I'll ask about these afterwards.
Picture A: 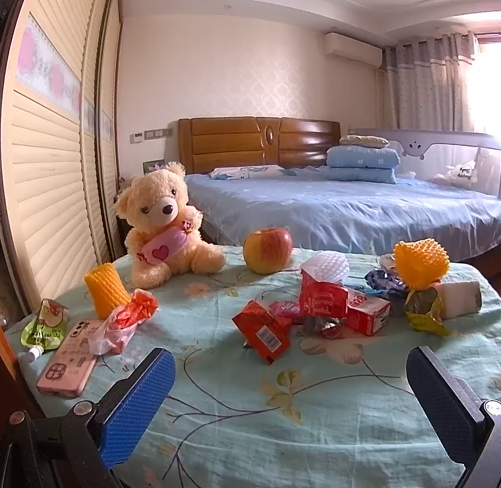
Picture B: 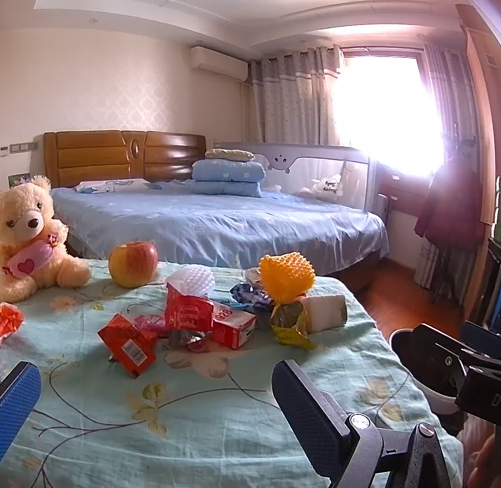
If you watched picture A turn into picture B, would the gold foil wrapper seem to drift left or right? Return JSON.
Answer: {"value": "left"}
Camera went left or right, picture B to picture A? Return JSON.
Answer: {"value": "left"}
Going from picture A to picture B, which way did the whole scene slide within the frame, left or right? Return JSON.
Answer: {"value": "left"}
